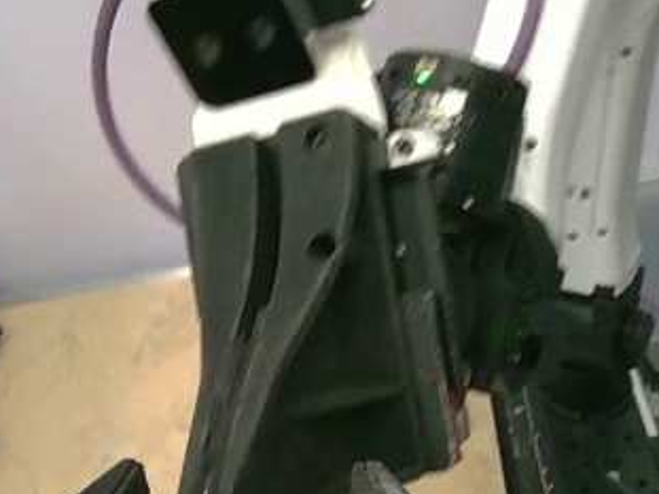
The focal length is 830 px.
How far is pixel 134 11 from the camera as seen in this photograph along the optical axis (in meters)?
0.762

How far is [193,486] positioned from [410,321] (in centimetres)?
8.4

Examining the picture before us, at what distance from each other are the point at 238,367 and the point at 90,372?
0.657 m

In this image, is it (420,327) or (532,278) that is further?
(532,278)

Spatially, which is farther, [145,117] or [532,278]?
[145,117]

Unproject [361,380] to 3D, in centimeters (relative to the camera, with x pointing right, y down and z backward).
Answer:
(0.8, 3.5, -21.5)

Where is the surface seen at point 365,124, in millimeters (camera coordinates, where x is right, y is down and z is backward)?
(10, -33, -231)

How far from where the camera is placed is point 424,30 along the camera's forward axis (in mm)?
777

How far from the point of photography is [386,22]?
2.532ft

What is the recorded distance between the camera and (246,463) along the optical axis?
0.165 metres

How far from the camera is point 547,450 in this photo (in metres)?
0.633

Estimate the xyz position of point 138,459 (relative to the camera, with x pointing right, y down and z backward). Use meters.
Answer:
(-0.170, 0.188, -0.710)

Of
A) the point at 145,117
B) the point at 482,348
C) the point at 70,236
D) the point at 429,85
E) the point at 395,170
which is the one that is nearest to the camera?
the point at 395,170

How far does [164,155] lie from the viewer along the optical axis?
2.822 feet

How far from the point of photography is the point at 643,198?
82.1cm

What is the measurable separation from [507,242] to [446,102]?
2.76 inches

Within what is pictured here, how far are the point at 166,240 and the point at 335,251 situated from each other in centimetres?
74.6

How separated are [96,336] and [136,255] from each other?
0.131 metres

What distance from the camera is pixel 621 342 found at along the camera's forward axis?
0.559m

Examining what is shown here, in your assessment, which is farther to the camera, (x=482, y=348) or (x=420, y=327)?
(x=482, y=348)

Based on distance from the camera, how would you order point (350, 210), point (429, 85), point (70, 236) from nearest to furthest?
point (350, 210) < point (429, 85) < point (70, 236)

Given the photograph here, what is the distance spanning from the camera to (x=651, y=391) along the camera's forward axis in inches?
25.41

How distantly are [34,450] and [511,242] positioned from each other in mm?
561
